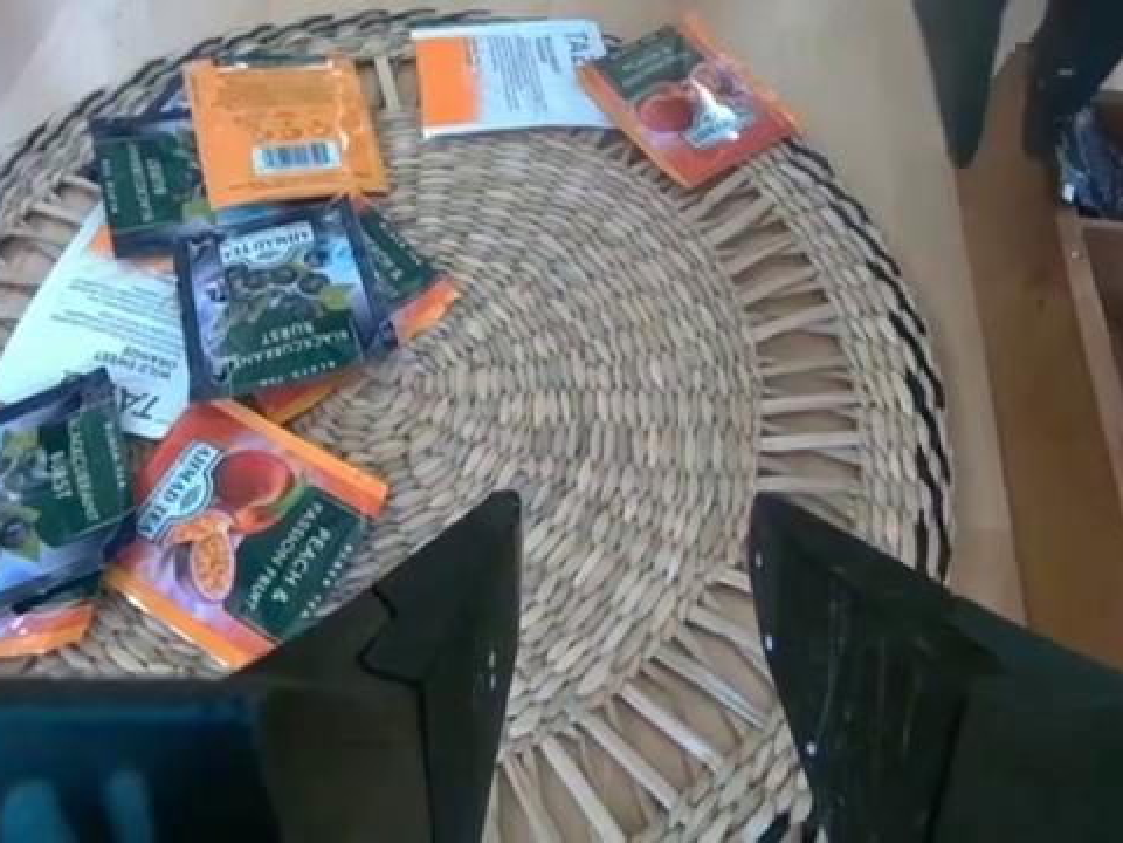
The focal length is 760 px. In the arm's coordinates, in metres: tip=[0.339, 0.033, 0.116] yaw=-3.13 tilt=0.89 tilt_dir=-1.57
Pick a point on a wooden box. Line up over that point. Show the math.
Wooden box: at (1077, 277)
Where the gripper would land: (599, 701)
Gap right in the image ≈ 0.143 m
Gap up in the image ≈ 0.111 m
Image right, in the arm's axes = (cos(yaw), sin(yaw)) = (cos(-3.13), sin(-3.13)) = (-1.000, -0.012)
Image up, in the arm's axes = (-sin(yaw), cos(yaw)) = (0.012, -1.000)
Move = gap right * image right + gap up * image up = 0.143 * (-1.000, -0.012) + 0.111 * (0.012, -1.000) = (-0.142, -0.113) m
New position = tip + move = (0.339, 0.033) + (-0.142, -0.113) = (0.197, -0.080) m
Length of the move = sqrt((-0.142)^2 + (-0.113)^2) = 0.181 m
Lined up before the move (within 0.02 m)? 0.181 >= 0.02, so no
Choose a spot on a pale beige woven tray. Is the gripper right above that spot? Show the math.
Pale beige woven tray: at (672, 364)
Where the gripper would land: (599, 701)
Gap right in the image ≈ 0.027 m
Gap up in the image ≈ 0.110 m
Image right, in the arm's axes = (cos(yaw), sin(yaw)) = (cos(-3.13), sin(-3.13)) = (-1.000, -0.012)
Image up, in the arm's axes = (-sin(yaw), cos(yaw)) = (0.012, -1.000)
Move = gap right * image right + gap up * image up = 0.027 * (-1.000, -0.012) + 0.110 * (0.012, -1.000) = (-0.026, -0.110) m
New position = tip + move = (0.339, 0.033) + (-0.026, -0.110) = (0.313, -0.077) m
Length of the move = sqrt((-0.026)^2 + (-0.110)^2) = 0.113 m
Lined up (within 0.02 m)? 0.113 >= 0.02, so no
